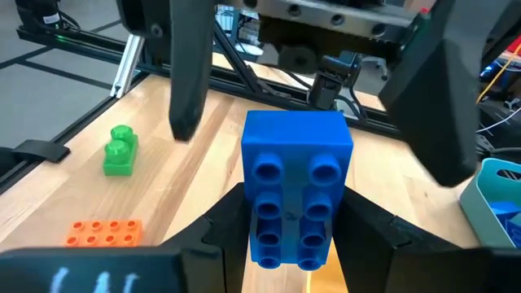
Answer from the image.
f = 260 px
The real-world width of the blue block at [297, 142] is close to 3.2 cm.
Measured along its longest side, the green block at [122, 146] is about 6.3 cm.
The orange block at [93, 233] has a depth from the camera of 24.7 cm.
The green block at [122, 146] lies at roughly 31.5 cm from the camera.
